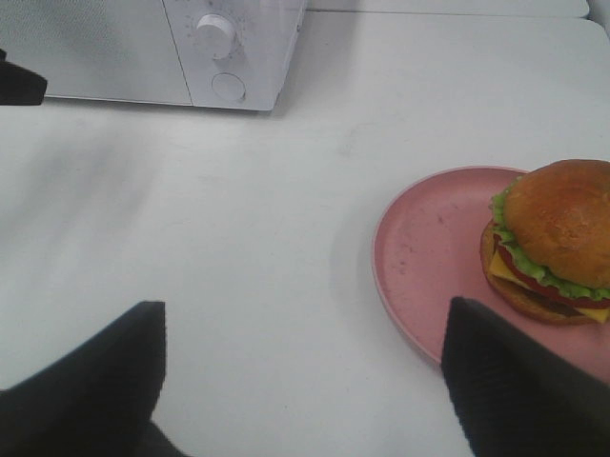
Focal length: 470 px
Give the lateral move that would center the gripper on the burger at pixel (554, 243). No need to be exact. -> Right 160 mm.
Approach-axis distance from fingertips to the burger at pixel (554, 243), please. No need to be exact. -> 170 mm.
